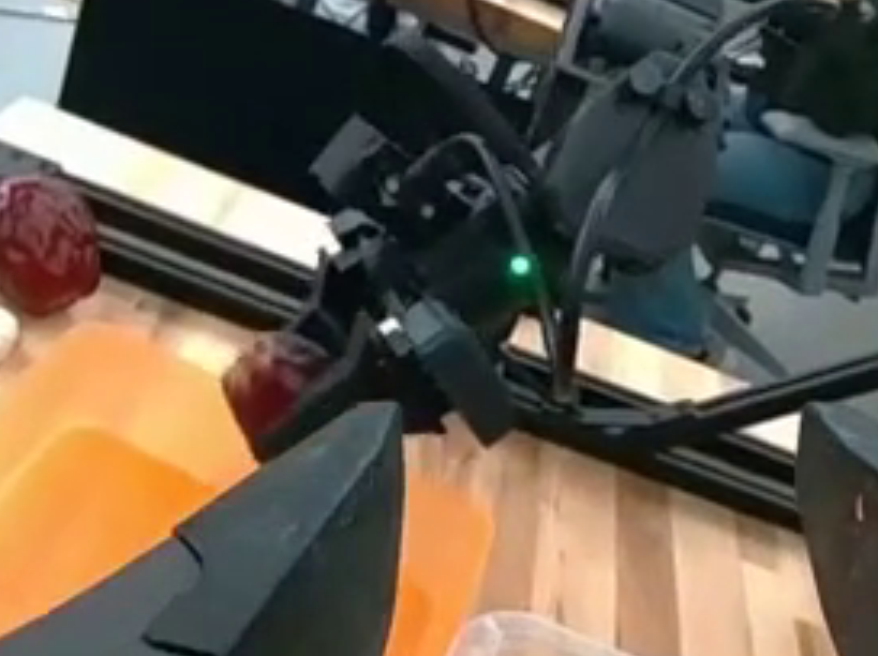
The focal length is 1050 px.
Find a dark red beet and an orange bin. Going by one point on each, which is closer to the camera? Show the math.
Dark red beet: pixel (30, 213), depth ~ 63.6 cm
Orange bin: pixel (65, 477), depth ~ 56.0 cm
Depths: 56.0 < 63.6
Answer: orange bin
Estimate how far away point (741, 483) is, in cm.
77.4
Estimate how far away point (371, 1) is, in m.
1.666
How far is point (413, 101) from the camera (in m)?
1.652
